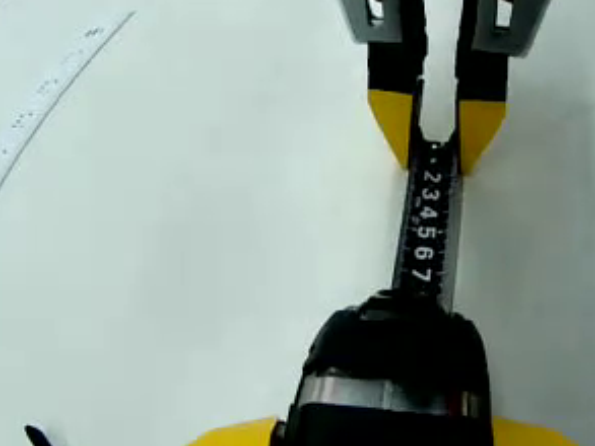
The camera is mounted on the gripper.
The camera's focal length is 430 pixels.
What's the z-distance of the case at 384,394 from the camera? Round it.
3 in
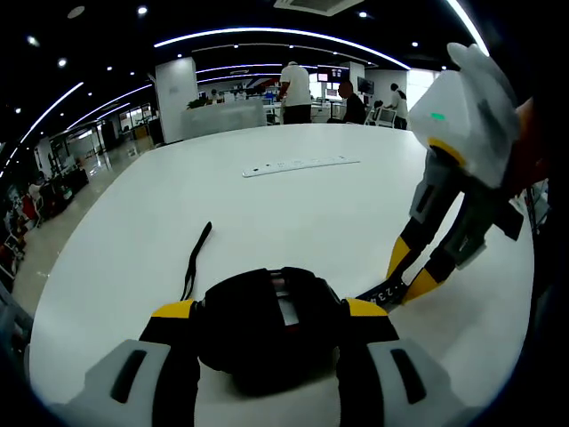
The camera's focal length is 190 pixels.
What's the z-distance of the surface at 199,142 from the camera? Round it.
28 in
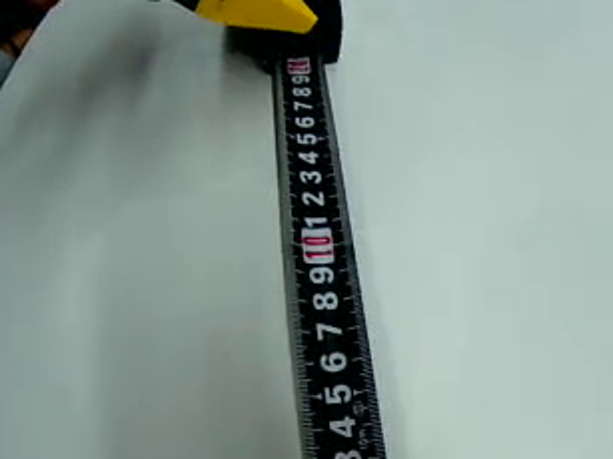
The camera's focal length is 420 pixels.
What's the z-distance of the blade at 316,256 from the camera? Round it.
5 in
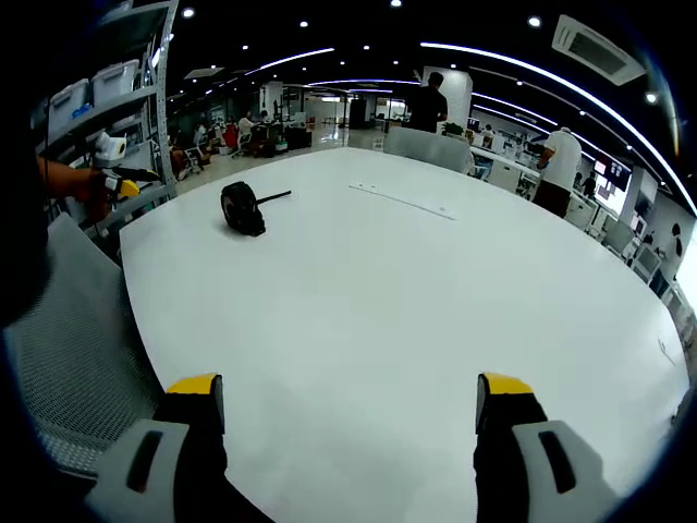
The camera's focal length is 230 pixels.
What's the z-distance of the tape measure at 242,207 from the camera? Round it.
14 in
